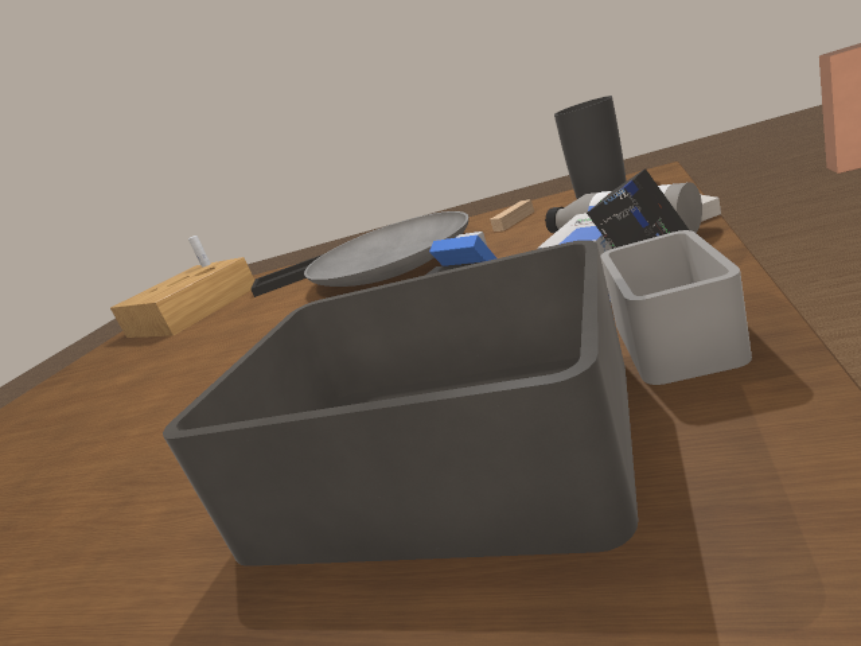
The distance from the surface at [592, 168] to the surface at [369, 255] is 361 mm.
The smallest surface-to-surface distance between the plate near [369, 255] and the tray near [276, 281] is 28 mm.
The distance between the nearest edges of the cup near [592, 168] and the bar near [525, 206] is 61 mm.
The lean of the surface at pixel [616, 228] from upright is 0°.
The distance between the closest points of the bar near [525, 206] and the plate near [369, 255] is 30 mm.
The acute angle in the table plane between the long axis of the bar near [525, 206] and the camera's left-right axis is 45°.
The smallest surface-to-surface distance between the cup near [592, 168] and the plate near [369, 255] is 154 mm.
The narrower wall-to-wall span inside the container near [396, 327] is 163 mm.
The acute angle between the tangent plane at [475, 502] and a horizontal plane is 90°.
